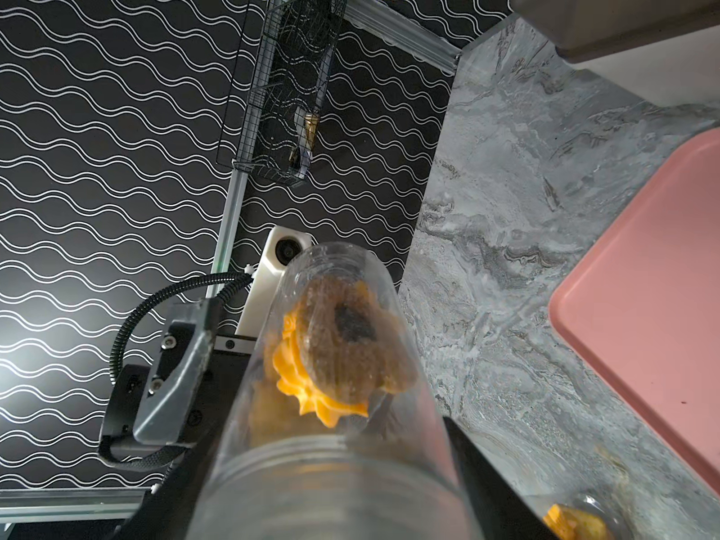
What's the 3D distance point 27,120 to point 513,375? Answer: 81.3 cm
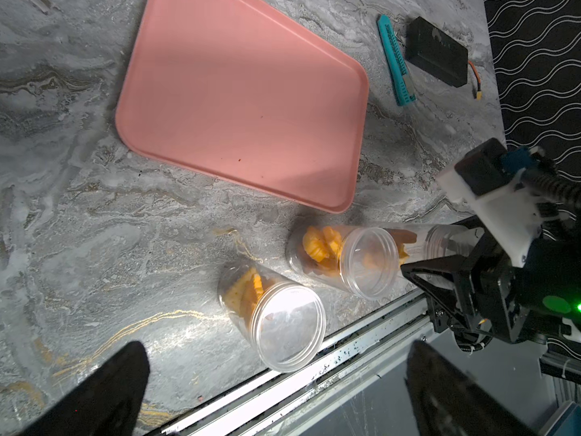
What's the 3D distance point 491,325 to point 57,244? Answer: 38.1 cm
